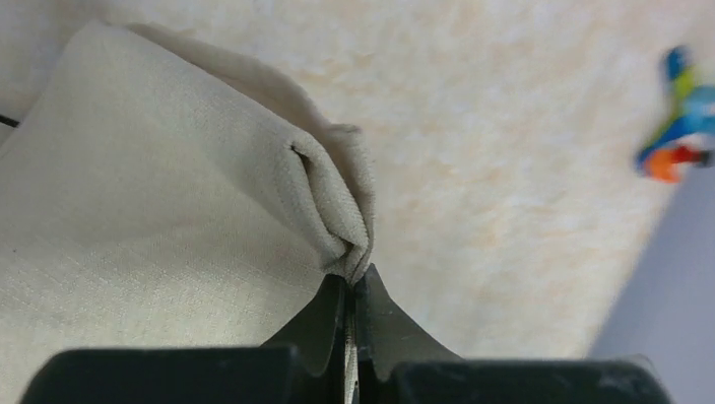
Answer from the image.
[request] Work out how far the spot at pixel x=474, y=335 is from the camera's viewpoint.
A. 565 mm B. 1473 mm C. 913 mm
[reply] A.
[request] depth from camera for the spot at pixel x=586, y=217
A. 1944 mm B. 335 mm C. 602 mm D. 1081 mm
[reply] C.
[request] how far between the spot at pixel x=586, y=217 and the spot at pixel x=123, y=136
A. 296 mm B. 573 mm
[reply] B.
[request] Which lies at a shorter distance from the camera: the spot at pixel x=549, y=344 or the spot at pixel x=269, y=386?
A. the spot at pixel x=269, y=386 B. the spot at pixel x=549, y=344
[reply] A.
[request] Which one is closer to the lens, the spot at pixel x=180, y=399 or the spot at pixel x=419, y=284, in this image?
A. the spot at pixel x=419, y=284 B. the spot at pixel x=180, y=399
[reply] B.
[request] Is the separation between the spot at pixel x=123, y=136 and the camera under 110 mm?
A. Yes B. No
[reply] B.
